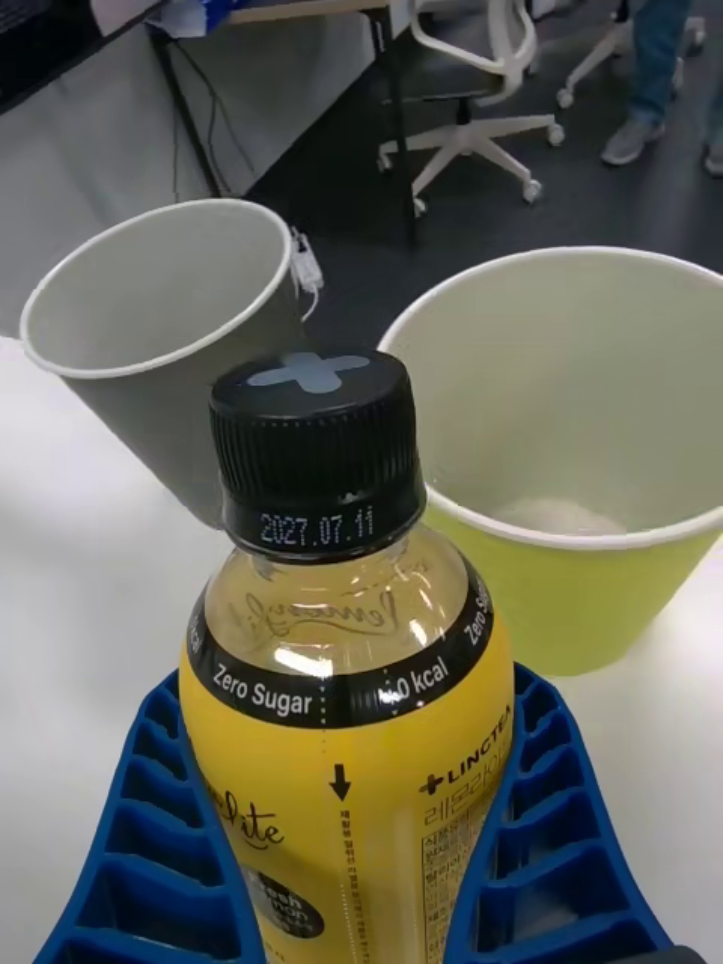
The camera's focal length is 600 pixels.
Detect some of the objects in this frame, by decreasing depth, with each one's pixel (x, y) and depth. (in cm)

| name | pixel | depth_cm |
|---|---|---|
| white office chair | [616, 39] | 247.8 |
| white power adapter | [308, 274] | 205.6 |
| white office chair | [511, 30] | 183.3 |
| gray cup | [142, 320] | 53.7 |
| lime green cup | [570, 401] | 43.0 |

